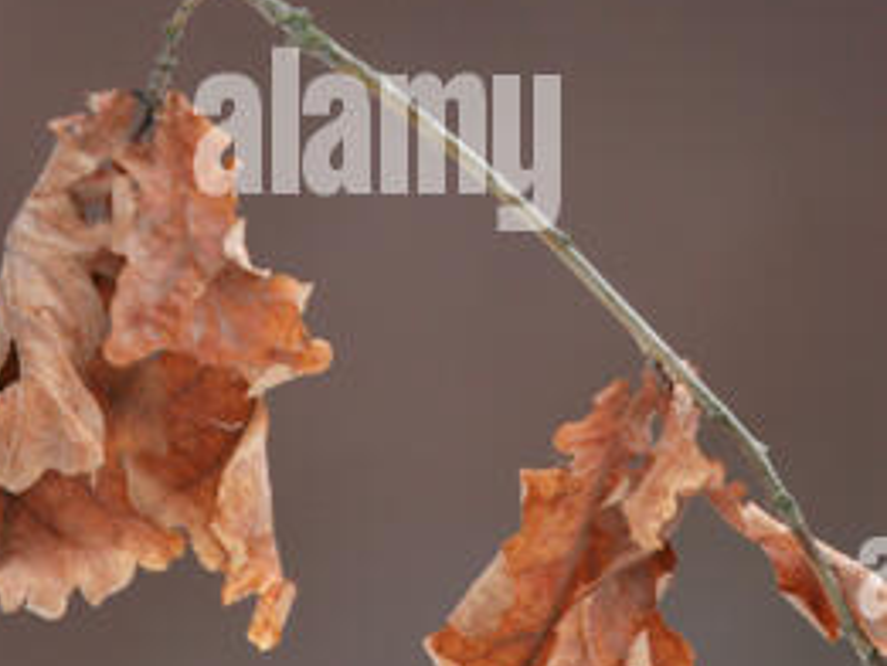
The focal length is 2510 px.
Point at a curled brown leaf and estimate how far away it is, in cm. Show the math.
Pixel: (110, 385)
Endpoints: (35, 609), (205, 120)
Span in pixels = √((205 - 35)² + (609 - 120)²) = 518 px
Physical span ≈ 15.6 cm
Distance = focal length · physical span / span in pixels = 2510 · 15.6 / 518 = 75.6 cm
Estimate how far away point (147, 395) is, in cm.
75.8
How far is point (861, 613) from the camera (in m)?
0.765
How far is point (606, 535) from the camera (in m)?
0.772
